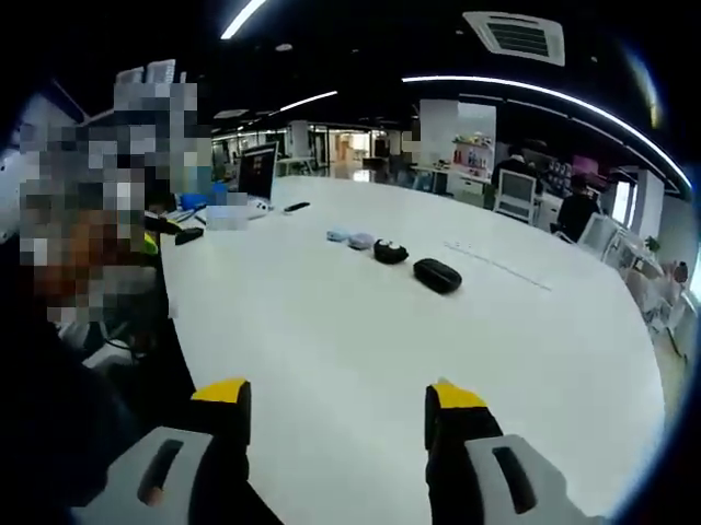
please estimate depth for the surface at (x=468, y=115)
Options: 44 in | 70 in | 111 in | 176 in
Answer:
111 in
please estimate depth for the surface at (x=423, y=97)
Options: 396 in | 158 in | 250 in
Answer:
158 in
please estimate depth for the surface at (x=423, y=230)
Options: 14 in | 24 in
Answer:
24 in
please estimate depth for the surface at (x=451, y=151)
Options: 267 in | 167 in | 427 in | 105 in
Answer:
167 in
please estimate depth for the surface at (x=491, y=360)
Options: 16 in | 9 in
Answer:
9 in
please estimate depth for the surface at (x=302, y=266)
Options: 32 in | 5 in | 17 in | 10 in
Answer:
17 in
